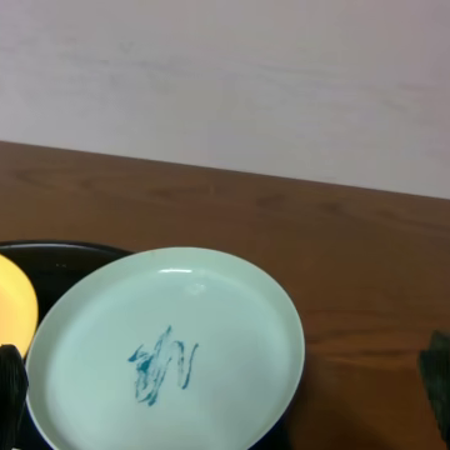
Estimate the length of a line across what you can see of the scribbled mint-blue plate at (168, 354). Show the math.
Real size ~ 17.6 cm
Edges: (30, 348), (303, 348)
Size in pixels = 303 - 30 = 273 px
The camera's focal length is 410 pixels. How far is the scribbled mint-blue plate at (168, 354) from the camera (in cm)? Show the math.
Distance from the camera = focal length * real size / size in pixels = 410 * 17.6 / 273 = 26.4 cm
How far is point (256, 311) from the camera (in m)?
0.303
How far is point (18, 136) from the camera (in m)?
0.627
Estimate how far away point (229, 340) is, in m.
0.286
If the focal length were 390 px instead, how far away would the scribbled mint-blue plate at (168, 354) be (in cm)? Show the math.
Distance from the camera = focal length * real size / size in pixels = 390 * 17.6 / 273 = 25.1 cm
